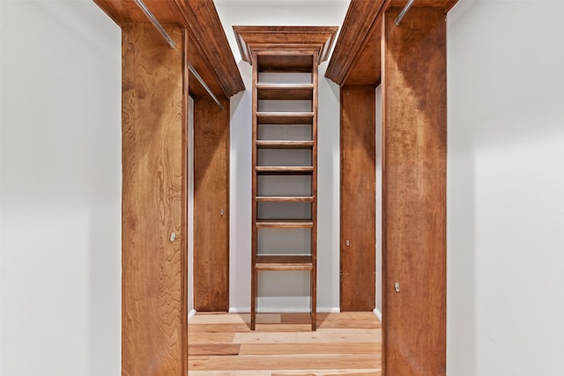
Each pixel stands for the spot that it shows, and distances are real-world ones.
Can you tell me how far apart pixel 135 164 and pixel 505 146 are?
1.49m

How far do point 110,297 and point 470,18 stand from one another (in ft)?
6.19

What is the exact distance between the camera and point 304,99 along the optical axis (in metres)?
3.24

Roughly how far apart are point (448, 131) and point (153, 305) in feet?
5.10

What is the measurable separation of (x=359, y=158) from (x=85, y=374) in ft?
8.32

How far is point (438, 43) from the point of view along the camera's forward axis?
5.17 feet

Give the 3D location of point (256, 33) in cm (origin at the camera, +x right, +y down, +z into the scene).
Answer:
(-18, -114, 258)

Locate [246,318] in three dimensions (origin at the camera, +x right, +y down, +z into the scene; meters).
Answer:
(-0.32, 1.16, 3.10)

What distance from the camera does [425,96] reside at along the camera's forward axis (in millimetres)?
1581

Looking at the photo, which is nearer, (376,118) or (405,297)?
(405,297)

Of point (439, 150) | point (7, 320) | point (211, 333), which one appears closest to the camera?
point (7, 320)

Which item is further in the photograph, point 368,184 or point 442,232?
point 368,184

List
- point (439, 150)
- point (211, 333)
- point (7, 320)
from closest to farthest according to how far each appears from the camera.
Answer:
point (7, 320) < point (439, 150) < point (211, 333)

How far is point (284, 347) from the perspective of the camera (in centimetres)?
254

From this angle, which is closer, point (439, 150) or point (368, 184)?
point (439, 150)

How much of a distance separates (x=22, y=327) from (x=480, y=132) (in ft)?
5.44

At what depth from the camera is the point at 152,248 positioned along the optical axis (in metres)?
1.61

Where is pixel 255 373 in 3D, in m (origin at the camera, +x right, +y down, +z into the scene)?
(-0.17, 1.16, 2.19)

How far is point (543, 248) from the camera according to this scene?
103 centimetres

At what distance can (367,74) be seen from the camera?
2.81 metres

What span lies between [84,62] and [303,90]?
1911 mm

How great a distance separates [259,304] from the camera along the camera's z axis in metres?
3.24

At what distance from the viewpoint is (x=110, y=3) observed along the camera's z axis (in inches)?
55.2
